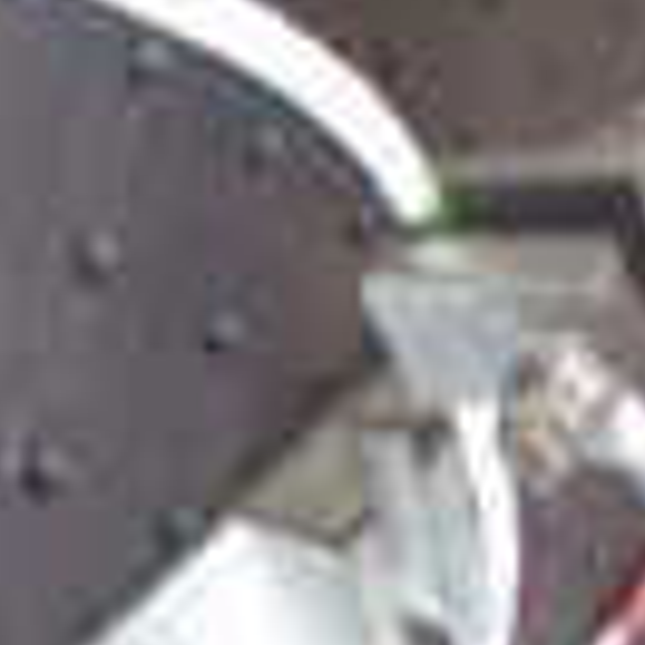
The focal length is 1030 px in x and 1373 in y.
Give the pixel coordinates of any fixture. 317,630
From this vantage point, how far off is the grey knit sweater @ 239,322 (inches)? No grey knit sweater in view, so I can't say.
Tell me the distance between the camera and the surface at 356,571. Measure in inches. 5.8 in
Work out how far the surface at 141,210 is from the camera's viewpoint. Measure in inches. 6.0 in
